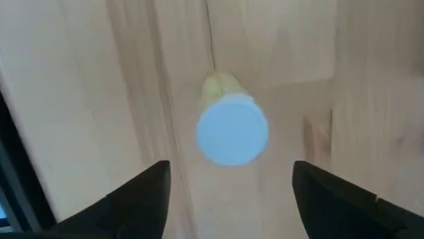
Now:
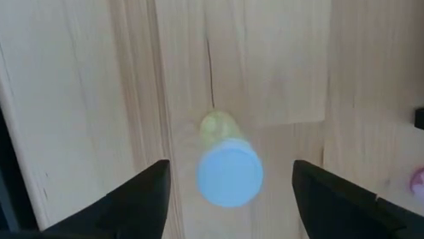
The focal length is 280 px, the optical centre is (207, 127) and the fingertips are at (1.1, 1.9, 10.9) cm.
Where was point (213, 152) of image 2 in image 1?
[215, 107]
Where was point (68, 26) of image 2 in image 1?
out of view
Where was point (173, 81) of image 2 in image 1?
[171, 44]
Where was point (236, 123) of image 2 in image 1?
[239, 84]
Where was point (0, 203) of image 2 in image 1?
[13, 191]
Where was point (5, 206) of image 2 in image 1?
[18, 193]
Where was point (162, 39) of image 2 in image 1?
out of view
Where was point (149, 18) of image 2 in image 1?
out of view
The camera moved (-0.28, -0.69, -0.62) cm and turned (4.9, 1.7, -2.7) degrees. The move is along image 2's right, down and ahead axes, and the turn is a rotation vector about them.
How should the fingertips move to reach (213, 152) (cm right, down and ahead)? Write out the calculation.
In image 1: (215, 107)
Lens distortion: small
With the camera's turn undone = (215, 107) rotated by (-4.9, -1.7, 2.7) degrees = (207, 131)
Shift in y = 131 - 152 = -21 px
Pixels from centre = 131 - 127 = 4 px
Depth = (focal length · move down - pixels from centre · move ahead) / shift = (280 · (-0.69) - 4 · (-0.62)) / (-21) = (-193.2 - (-2.48)) / (-21) = -190.72 / (-21) = 9.1 cm
Right of the camera = (x - centre x) · depth / focal length = (213 - 207) · 9.1 / 280 = 0.2 cm
Down from the camera = (y - centre y) · depth / focal length = (152 - 127) · 9.1 / 280 = 0.8 cm
Offset = (right, down, depth) - fingertips = (0.2, 0.8, 9.1) - (1.1, 1.9, 10.9) = (-0.9, -1.1, -1.8) cm
Is that point where the fingertips would close? maybe
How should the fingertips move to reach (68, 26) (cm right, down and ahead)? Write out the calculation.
In image 1: out of view, so can't triangulate
Depth by eye ≈ 14.8 cm
Right of the camera = (x - centre x) · depth / focal length = (68 - 207) · 14.8 / 280 = -7.3 cm
Down from the camera = (y - centre y) · depth / focal length = (26 - 127) · 14.8 / 280 = -5.3 cm
Offset = (right, down, depth) - fingertips = (-7.3, -5.3, 14.8) - (1.1, 1.9, 10.9) = (-8.4, -7.2, 3.9) cm
Is that point where the fingertips would close? no
